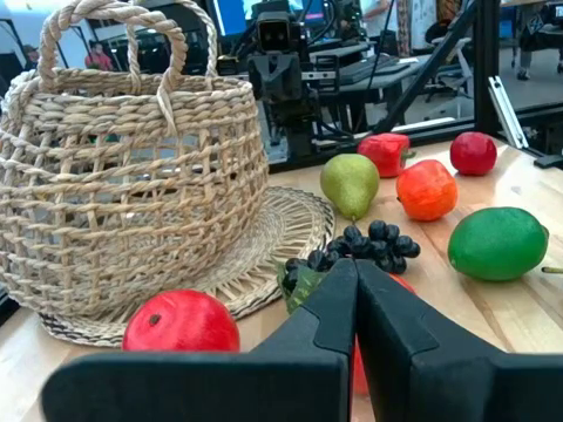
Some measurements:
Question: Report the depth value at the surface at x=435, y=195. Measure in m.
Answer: 0.414

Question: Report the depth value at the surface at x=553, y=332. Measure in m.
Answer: 0.260

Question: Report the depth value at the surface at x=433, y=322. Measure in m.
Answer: 0.066

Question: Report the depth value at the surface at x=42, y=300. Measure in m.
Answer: 0.390

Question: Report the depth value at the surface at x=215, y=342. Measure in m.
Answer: 0.262

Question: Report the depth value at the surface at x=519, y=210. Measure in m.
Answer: 0.313

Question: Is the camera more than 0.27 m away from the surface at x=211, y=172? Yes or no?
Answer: yes

